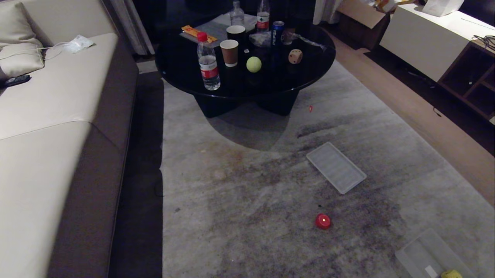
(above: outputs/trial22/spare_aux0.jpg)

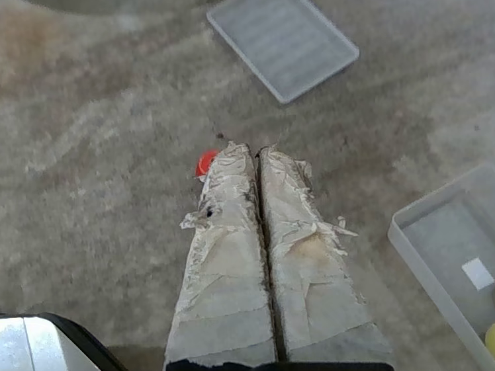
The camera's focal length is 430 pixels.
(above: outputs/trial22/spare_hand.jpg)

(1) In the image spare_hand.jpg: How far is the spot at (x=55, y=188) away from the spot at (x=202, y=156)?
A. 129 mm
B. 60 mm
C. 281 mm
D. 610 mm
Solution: C
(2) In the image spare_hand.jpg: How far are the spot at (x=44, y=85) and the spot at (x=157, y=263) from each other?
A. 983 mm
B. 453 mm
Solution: B
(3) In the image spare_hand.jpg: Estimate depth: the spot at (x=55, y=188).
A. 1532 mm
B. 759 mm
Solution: B
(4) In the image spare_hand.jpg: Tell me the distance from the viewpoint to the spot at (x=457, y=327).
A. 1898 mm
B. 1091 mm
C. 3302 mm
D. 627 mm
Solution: D
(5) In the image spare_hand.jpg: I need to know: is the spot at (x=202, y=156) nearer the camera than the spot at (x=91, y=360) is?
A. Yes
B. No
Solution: B
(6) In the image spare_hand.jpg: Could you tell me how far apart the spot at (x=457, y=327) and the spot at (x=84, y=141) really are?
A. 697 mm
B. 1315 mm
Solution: A
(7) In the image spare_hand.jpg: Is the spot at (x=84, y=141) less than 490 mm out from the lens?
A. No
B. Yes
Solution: A
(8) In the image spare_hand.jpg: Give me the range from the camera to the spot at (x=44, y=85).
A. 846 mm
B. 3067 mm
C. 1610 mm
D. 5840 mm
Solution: A
